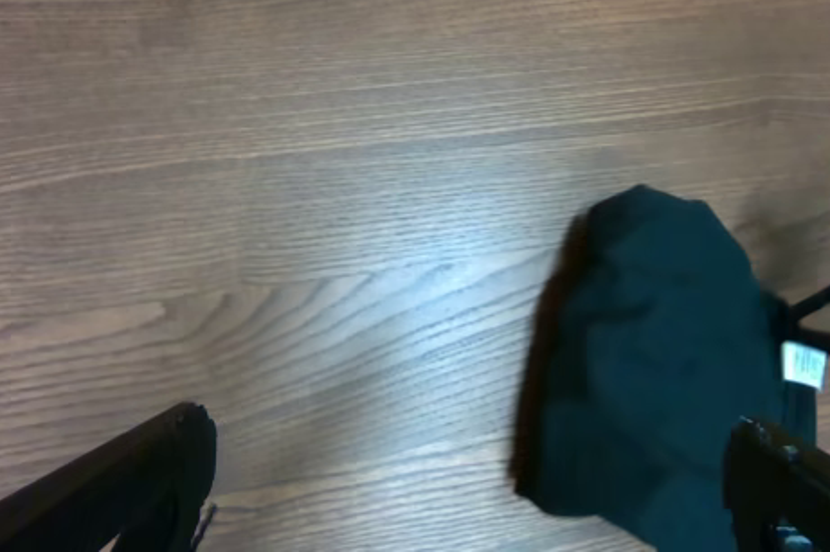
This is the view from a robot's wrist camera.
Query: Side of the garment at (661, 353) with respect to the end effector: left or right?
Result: Right.
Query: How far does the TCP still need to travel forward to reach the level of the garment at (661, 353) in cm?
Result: Close to 23.5 centimeters.
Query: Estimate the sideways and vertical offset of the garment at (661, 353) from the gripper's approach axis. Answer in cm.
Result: It's 12.2 centimeters to the right and 16.7 centimeters down in the gripper's frame.
